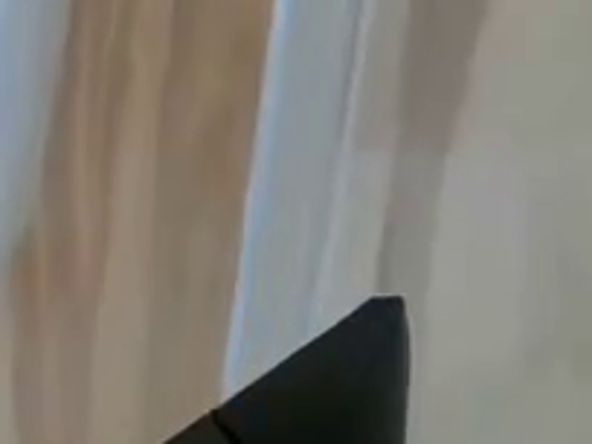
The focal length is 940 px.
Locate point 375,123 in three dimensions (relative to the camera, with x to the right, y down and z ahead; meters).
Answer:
(0.019, -0.023, 0.219)

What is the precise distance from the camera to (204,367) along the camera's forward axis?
24.3cm

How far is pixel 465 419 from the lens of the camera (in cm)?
24.4

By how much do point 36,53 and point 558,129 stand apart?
0.118m

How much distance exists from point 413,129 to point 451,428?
0.081m

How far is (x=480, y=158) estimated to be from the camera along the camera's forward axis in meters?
0.220

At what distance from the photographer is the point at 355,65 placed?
215 mm

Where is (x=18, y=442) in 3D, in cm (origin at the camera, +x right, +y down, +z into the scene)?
(-6.3, 5.1, 24.0)

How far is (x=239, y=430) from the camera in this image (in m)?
0.075

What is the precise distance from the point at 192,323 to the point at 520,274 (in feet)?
0.265

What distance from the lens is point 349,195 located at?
225mm

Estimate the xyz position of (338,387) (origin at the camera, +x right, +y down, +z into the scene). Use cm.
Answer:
(0.4, 1.4, 8.2)

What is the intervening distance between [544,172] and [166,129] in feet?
0.289

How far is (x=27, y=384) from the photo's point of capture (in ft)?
0.775

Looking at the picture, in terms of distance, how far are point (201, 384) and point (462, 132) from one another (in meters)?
0.091

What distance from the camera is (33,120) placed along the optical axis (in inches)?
8.64

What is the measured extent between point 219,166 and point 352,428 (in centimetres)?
15.0

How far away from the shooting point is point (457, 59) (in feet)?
0.697
